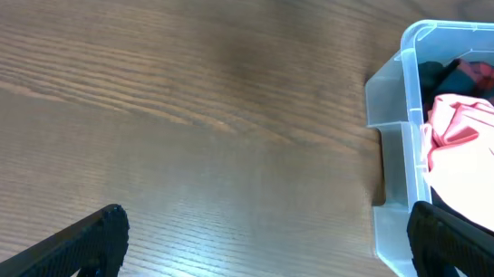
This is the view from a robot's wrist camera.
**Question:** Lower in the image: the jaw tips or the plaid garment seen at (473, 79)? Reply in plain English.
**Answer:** In the image, the jaw tips appear lower than the plaid garment seen at (473, 79).

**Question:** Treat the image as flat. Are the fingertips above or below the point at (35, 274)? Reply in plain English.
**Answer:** In the image, the fingertips are above the point at (35, 274).

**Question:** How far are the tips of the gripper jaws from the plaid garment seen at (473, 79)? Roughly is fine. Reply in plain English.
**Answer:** Straight-line range from the fingertips to the plaid garment seen at (473, 79): 12 inches.

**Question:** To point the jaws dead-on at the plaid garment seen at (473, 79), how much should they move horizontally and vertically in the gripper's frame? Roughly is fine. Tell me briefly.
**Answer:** Move 9 inches to the right and 1 inch down.

